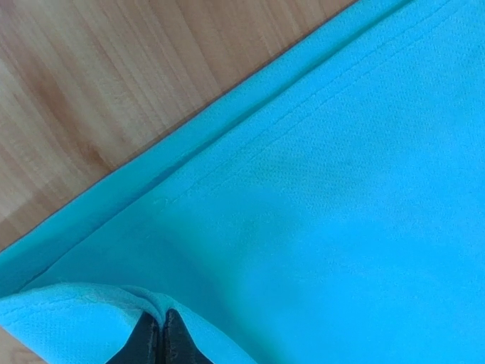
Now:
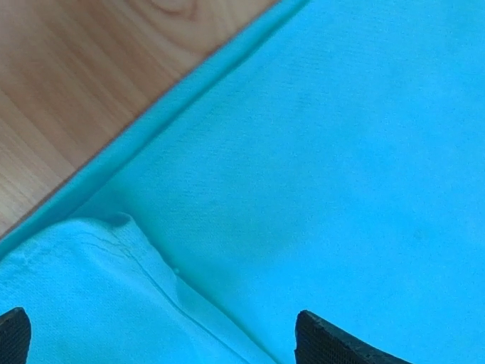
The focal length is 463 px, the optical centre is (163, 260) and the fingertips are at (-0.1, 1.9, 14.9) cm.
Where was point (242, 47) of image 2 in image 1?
out of view
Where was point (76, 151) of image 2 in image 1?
[225, 66]
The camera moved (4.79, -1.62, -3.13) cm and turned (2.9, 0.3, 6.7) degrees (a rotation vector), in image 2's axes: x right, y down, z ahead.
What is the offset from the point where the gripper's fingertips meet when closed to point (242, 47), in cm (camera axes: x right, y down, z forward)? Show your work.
Match in image 1: out of view, so can't triangulate
Depth by eye ≈ 18.9 cm
Right of the camera = (x − centre x) × depth / focal length = (242 − 163) × 18.9 / 463 = 3.2 cm
Down from the camera = (y − centre y) × depth / focal length = (47 − 260) × 18.9 / 463 = -8.7 cm
Offset = (right, down, depth) − fingertips = (3.2, -8.7, 18.9) − (-0.1, 1.9, 14.9) = (3.3, -10.6, 4.0) cm
Between the fingers? no
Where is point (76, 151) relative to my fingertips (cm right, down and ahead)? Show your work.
Match in image 1: (225, 66)
Lens distortion: small
Corrected for the turn = (225, 66) rotated by (-2.9, -0.3, -6.7) degrees = (200, 87)
Disparity in x = 200 − 76 = 124 px
Pixels from centre = 200 − 163 = 37 px
Depth = (focal length × move right − pixels from centre × move ahead) / disparity = (463 × 4.79 − 37 × (-3.13)) / 124 = (2217.77 − (-115.81)) / 124 = 2333.58 / 124 = 18.8 cm
Right of the camera = (x − centre x) × depth / focal length = (76 − 163) × 18.8 / 463 = -3.5 cm
Down from the camera = (y − centre y) × depth / focal length = (151 − 260) × 18.8 / 463 = -4.4 cm
Offset = (right, down, depth) − fingertips = (-3.5, -4.4, 18.8) − (-0.1, 1.9, 14.9) = (-3.4, -6.3, 3.9) cm
Between the fingers? no
